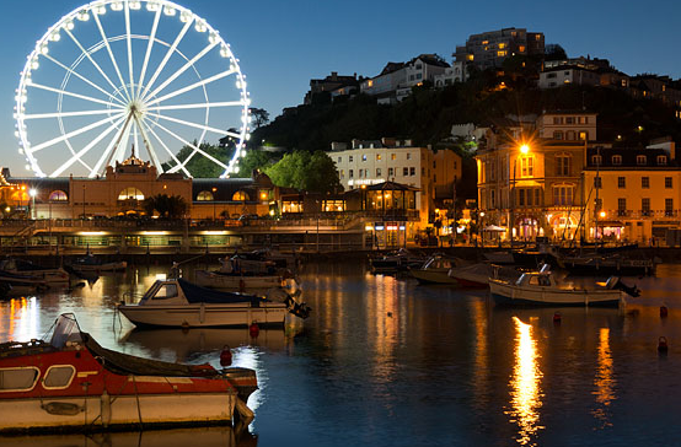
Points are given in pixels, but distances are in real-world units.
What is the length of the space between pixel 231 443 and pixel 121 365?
321 cm

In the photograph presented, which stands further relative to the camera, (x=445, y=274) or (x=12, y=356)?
(x=445, y=274)

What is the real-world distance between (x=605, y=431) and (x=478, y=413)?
3616 mm

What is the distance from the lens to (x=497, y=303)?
55168 millimetres

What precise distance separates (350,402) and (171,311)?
1610cm

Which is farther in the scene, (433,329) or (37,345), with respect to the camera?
(433,329)

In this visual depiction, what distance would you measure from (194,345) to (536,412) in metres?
16.3

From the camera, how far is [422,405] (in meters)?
27.4

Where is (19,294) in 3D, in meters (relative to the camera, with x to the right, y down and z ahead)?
(-21.81, 4.81, 65.77)

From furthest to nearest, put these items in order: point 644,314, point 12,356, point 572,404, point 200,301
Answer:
point 644,314 > point 200,301 > point 572,404 > point 12,356

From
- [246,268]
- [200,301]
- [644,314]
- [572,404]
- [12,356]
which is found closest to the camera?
[12,356]

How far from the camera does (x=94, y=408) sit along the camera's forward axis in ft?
73.8

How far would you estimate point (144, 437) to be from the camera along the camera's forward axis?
2244 cm

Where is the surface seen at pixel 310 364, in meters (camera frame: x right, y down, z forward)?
(-1.09, 5.09, 34.92)

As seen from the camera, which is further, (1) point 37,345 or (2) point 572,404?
(2) point 572,404

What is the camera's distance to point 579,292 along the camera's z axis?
173 ft

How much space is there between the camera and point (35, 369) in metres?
22.3

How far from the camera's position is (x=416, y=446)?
75.0 ft

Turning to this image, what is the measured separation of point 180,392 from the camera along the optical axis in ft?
74.8

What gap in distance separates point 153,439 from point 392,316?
95.5 feet

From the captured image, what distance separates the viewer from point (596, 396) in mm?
28676

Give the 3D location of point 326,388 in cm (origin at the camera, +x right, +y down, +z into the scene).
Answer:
(-44, 516, 3013)

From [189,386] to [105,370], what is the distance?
200 centimetres
